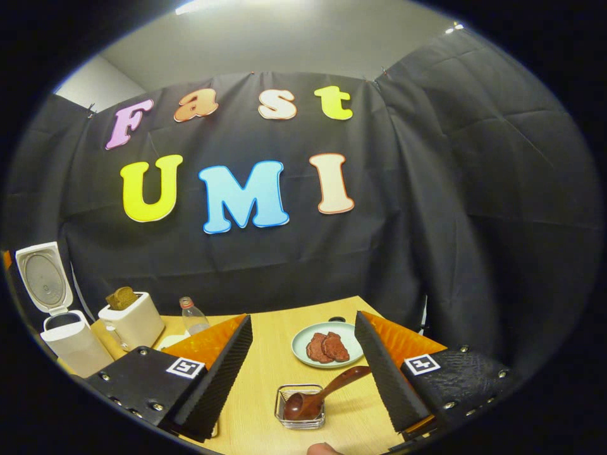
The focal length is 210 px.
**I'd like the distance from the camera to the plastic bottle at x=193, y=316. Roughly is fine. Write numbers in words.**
Fourteen inches.

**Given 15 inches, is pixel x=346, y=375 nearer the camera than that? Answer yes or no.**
Yes.

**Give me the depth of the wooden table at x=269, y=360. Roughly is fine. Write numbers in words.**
Fifteen inches.

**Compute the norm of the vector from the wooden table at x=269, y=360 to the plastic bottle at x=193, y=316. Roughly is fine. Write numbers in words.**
Nine inches.

